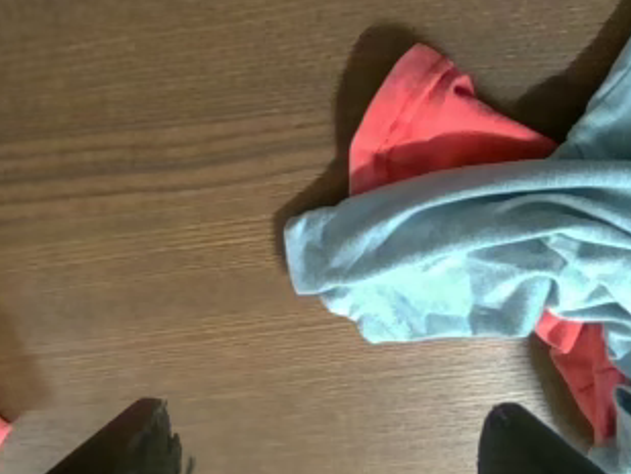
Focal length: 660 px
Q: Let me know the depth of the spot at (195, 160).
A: Looks like 29.5 centimeters.
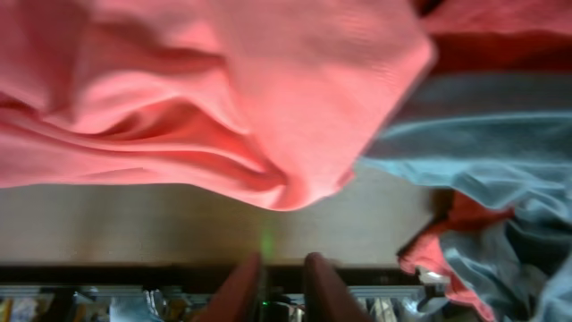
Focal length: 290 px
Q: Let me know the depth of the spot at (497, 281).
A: Looks like 19.2 centimeters.
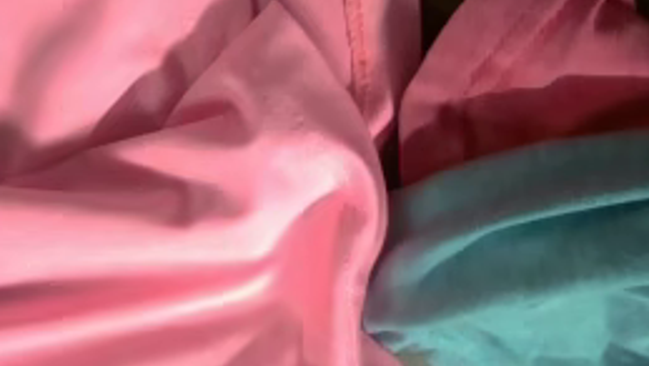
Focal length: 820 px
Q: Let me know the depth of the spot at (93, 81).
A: Looks like 21.2 centimeters.
